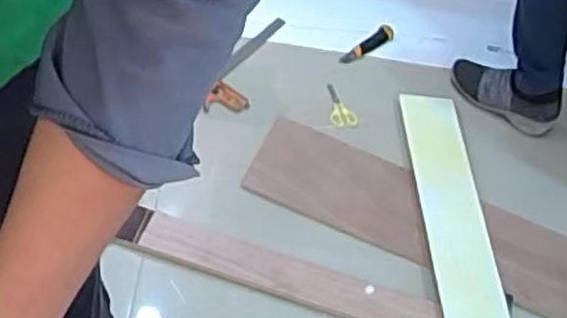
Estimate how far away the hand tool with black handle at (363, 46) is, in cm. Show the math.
Edges: (339, 61), (393, 28)
Physical size ≈ 14.8 cm
Size in the image = √((393 − 339)² + (61 − 28)²) = 63 px
Focal length ≈ 700 px
Depth = focal length × physical size / size in the image = 700 × 14.8 / 63 = 164.4 cm
